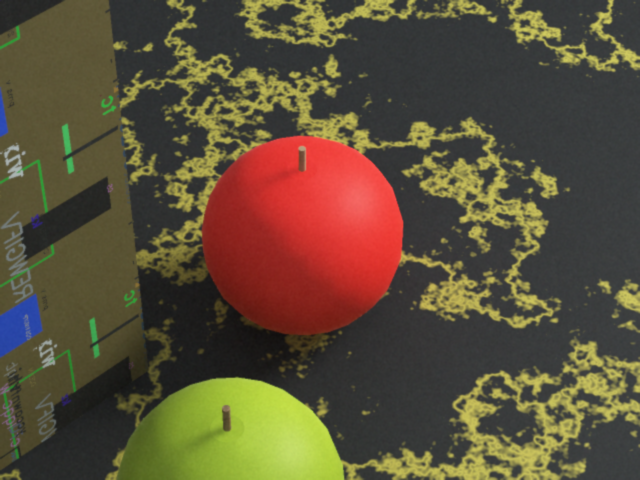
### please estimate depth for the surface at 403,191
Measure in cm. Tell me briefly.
It's about 71 centimeters away.

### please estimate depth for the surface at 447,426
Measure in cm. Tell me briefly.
It's about 63 centimeters away.

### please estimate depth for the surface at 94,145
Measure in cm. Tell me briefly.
It's about 55 centimeters away.

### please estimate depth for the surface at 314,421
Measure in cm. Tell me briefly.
It's about 56 centimeters away.

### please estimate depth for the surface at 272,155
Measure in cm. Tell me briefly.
It's about 63 centimeters away.

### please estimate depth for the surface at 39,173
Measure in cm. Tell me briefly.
It's about 54 centimeters away.

